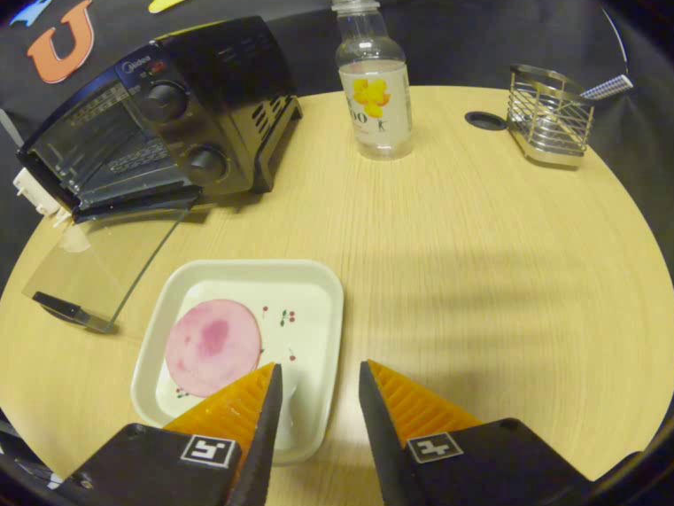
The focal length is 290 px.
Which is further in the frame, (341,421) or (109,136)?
(109,136)

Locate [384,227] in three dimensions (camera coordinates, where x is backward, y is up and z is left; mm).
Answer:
(-218, 23, -38)

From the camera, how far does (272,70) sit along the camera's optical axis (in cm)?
27.1

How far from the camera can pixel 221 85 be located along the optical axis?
180 millimetres

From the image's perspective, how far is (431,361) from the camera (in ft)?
0.495

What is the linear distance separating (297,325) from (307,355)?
25 millimetres

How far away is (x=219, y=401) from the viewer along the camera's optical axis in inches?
3.74

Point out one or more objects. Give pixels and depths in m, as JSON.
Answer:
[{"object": "oven", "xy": [161, 121], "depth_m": 0.165}, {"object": "ham slice", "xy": [212, 347], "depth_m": 0.172}, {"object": "plate", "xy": [325, 303], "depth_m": 0.187}]

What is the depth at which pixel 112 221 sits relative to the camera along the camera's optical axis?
0.310 meters

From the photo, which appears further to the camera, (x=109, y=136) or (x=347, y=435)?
(x=109, y=136)

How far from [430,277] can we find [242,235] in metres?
0.164

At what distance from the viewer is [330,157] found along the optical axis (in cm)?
28.9

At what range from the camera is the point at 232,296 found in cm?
20.2

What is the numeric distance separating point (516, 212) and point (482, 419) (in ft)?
0.593

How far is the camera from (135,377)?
0.145 meters

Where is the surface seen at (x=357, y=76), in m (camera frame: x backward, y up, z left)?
(-0.195, 0.169, -0.021)

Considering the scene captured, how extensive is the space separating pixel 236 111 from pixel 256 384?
0.233m

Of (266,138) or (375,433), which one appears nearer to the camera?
(375,433)
